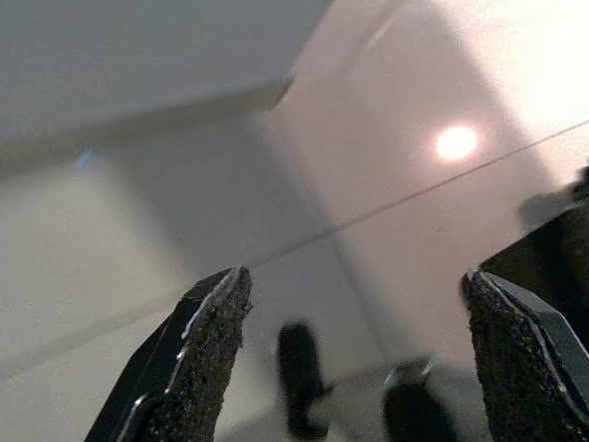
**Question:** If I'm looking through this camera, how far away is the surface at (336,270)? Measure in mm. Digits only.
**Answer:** 774

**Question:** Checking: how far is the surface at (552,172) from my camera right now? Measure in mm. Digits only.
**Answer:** 1061

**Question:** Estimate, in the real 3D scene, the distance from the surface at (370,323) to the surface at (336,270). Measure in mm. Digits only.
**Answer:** 119

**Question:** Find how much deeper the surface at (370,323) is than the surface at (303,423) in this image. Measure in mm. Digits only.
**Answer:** 110

